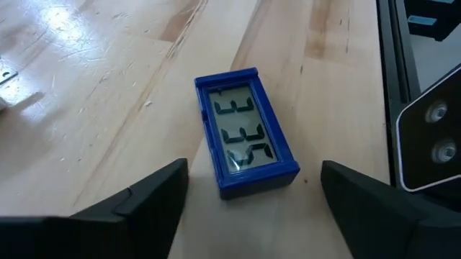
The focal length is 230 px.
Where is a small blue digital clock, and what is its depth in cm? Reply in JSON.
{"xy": [256, 167], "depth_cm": 9.4}
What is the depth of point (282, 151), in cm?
9.6
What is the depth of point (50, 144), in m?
0.12
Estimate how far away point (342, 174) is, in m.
0.09
